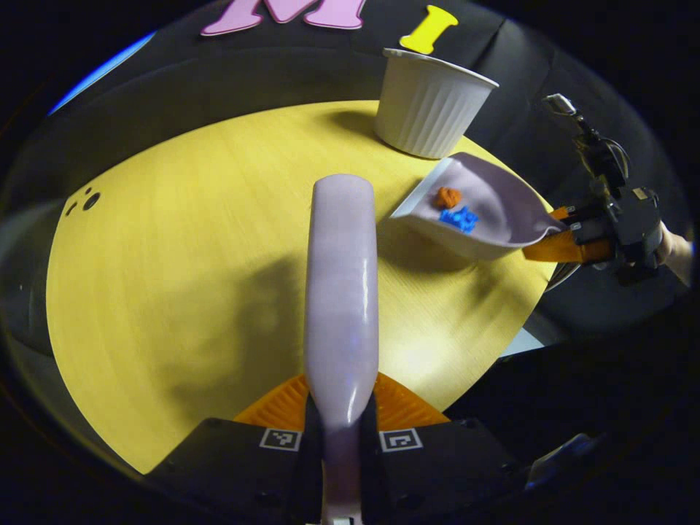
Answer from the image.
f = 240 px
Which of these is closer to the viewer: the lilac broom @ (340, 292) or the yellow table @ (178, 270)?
the lilac broom
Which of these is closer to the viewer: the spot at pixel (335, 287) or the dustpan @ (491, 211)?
the spot at pixel (335, 287)
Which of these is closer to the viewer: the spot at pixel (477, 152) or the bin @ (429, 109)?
the bin @ (429, 109)
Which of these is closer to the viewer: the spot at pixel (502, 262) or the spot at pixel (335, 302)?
the spot at pixel (335, 302)
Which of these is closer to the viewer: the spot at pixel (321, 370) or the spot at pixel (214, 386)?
the spot at pixel (321, 370)
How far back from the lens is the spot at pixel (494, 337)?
242 millimetres
